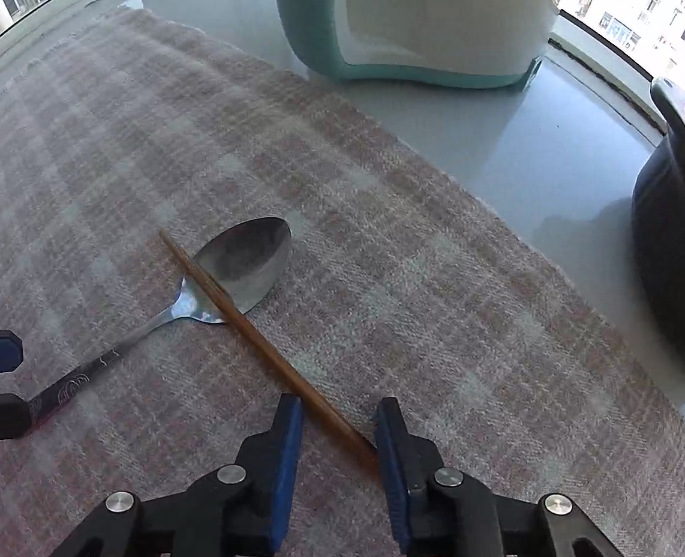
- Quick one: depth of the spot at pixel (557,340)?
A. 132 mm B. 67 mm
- A
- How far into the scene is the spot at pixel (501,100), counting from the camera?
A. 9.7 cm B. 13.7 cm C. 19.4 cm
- C
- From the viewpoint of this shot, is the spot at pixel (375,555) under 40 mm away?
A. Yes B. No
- B
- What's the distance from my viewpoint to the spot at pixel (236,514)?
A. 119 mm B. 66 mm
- B
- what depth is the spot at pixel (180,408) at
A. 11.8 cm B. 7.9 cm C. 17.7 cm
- A
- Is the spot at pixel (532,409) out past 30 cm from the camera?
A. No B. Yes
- A
